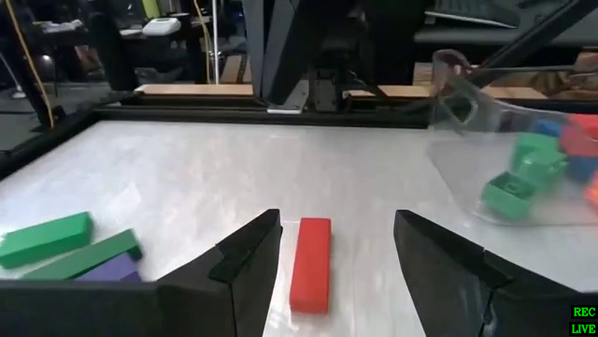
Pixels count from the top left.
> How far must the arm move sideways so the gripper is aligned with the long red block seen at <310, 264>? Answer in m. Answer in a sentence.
I need to move sideways to line up with the long red block seen at <310, 264>, and the move is 0.004 m left.
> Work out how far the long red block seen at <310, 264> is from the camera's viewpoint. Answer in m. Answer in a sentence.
Relative to the camera, the long red block seen at <310, 264> sits at a depth of 0.218 m.
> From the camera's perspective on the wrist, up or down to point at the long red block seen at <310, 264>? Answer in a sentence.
In the camera picture, the vertical way to aim at the long red block seen at <310, 264> is down.
